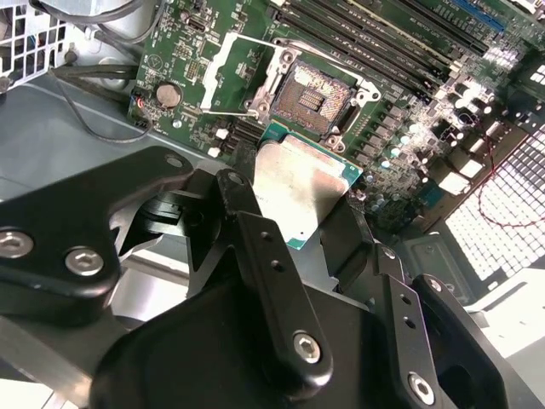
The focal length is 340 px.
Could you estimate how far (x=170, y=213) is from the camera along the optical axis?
0.106 m

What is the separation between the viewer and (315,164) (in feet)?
0.461

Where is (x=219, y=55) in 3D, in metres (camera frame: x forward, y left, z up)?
(0.275, 0.043, 0.120)

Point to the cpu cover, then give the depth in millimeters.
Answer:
(215,68), 281 millimeters

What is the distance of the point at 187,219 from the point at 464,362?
92 mm

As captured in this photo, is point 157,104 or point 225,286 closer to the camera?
point 225,286

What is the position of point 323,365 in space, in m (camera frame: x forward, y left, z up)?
(0.062, -0.010, -0.030)

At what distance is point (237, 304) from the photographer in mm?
75

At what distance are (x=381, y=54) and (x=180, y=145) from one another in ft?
0.637

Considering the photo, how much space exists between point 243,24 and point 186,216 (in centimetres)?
20.8

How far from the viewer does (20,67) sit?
0.235m

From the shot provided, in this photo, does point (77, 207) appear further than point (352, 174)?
No

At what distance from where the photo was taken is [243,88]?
29.0cm

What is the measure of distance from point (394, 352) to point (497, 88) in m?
0.295

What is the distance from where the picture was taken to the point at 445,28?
0.256 m

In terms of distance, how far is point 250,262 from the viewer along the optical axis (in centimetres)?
7.8

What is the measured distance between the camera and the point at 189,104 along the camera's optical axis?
0.300 m

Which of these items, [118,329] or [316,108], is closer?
[118,329]
